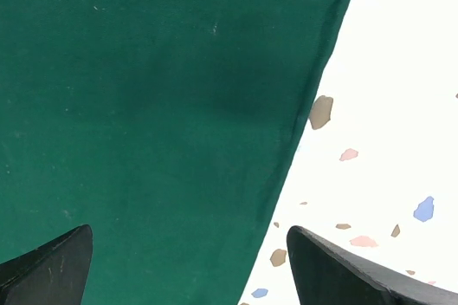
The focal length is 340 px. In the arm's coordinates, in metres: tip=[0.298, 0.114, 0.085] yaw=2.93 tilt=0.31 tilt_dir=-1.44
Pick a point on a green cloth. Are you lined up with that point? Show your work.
Green cloth: at (136, 108)
Spot straight below the gripper: (202, 155)
Offset right in the image ~ -0.038 m
Offset up in the image ~ 0.029 m
Image right, in the arm's axes = (cos(yaw), sin(yaw)) = (cos(2.93), sin(2.93)) = (-0.978, 0.210)
Image up, in the arm's axes = (-sin(yaw), cos(yaw)) = (-0.210, -0.978)
Move = offset right * image right + offset up * image up = -0.038 * (-0.978, 0.210) + 0.029 * (-0.210, -0.978) = (0.031, -0.036) m
New position = tip + move = (0.298, 0.114) + (0.031, -0.036) = (0.329, 0.078) m
Distance to move = sqrt(0.031**2 + (-0.036)**2) = 0.048 m
Lined up (within 0.02 m)? 0.048 >= 0.02, so no
